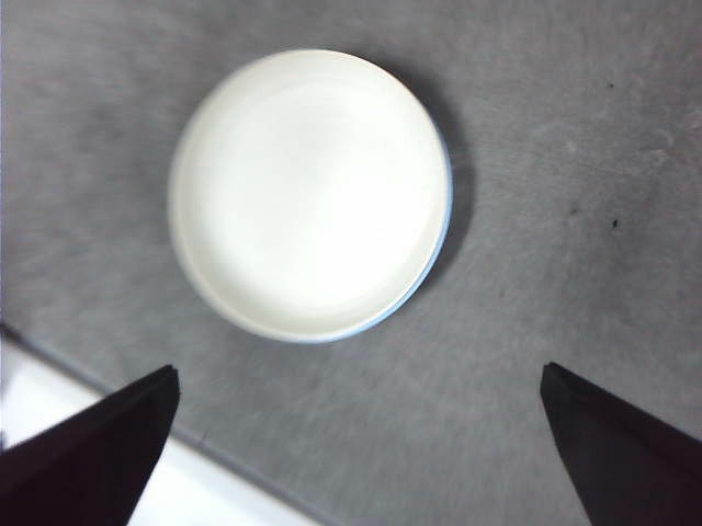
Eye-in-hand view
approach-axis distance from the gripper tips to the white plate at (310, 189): 256 millimetres.
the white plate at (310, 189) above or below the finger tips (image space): Above.
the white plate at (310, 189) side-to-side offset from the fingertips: Left by 37 millimetres.
